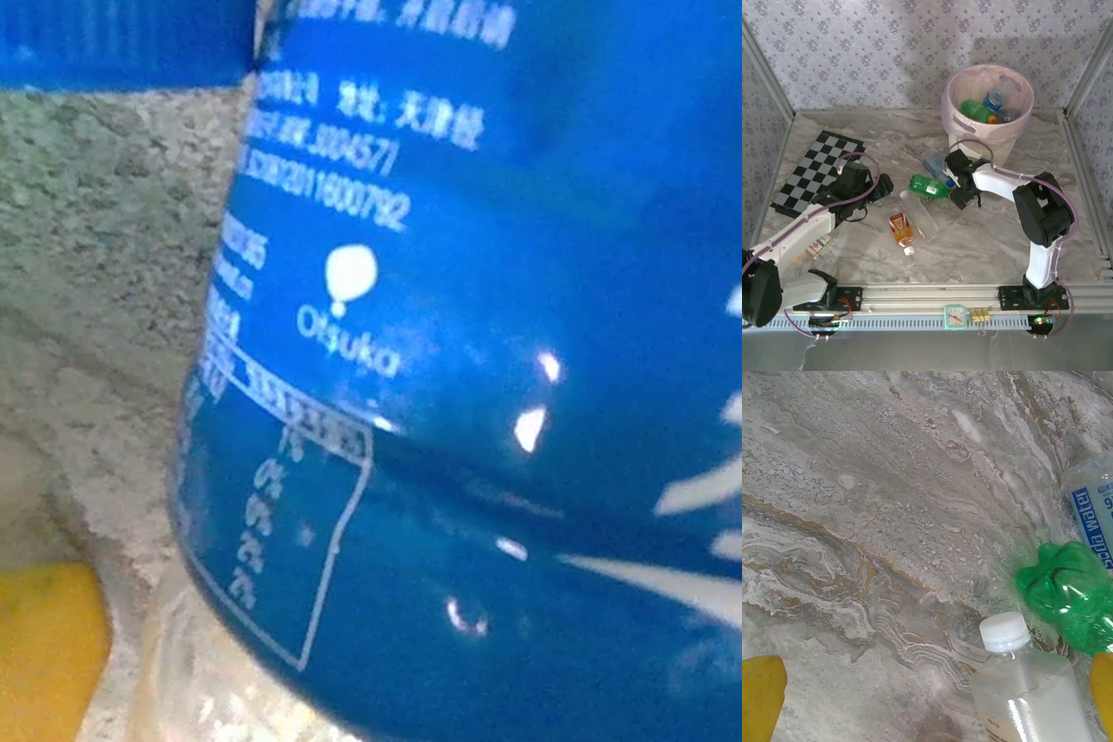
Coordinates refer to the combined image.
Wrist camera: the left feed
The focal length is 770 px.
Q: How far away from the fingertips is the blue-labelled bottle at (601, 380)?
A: 5.6 cm
